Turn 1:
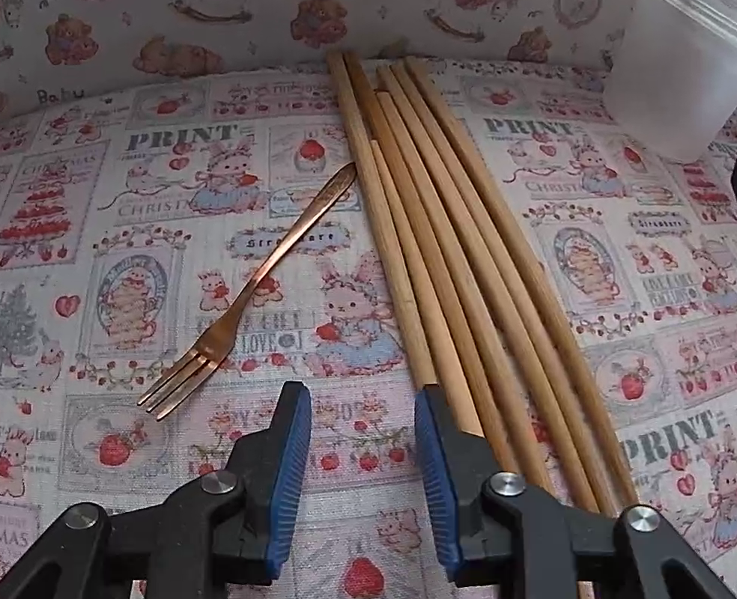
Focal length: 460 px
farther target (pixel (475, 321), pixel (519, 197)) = pixel (519, 197)
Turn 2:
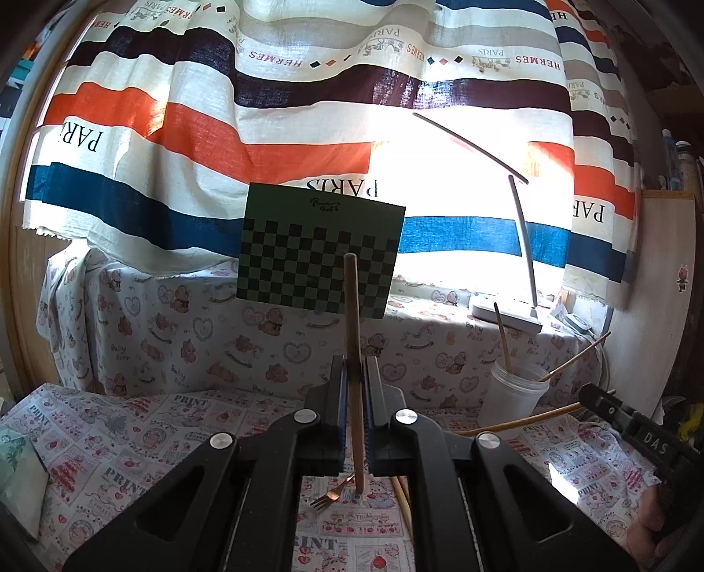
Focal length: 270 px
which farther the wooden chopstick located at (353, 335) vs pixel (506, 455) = wooden chopstick located at (353, 335)
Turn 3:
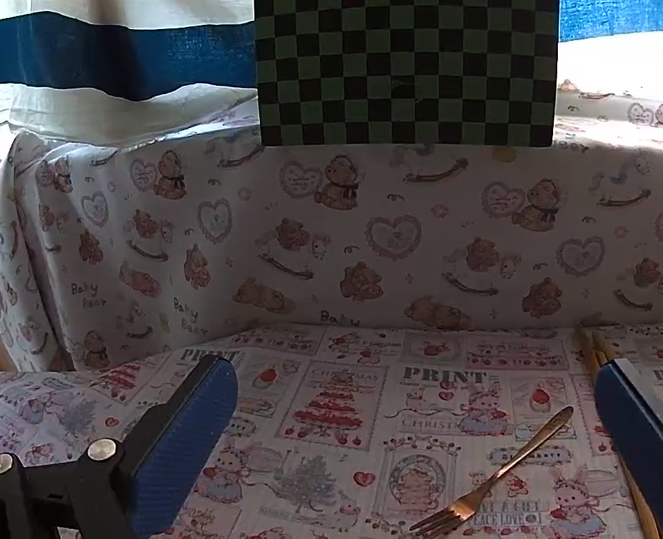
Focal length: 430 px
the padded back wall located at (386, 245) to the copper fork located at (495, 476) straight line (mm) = 163
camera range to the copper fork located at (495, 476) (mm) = 183
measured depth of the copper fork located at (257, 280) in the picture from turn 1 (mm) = 153
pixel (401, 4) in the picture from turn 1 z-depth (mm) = 206
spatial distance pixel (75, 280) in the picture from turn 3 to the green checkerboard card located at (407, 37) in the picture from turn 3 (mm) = 355
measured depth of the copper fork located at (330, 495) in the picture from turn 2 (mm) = 203
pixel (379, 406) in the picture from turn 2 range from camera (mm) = 82
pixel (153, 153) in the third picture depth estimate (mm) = 297
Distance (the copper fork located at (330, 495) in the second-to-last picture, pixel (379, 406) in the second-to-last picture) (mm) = 198
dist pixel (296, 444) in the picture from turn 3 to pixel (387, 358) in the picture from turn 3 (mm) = 93
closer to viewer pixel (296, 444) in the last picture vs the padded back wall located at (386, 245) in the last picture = pixel (296, 444) in the last picture
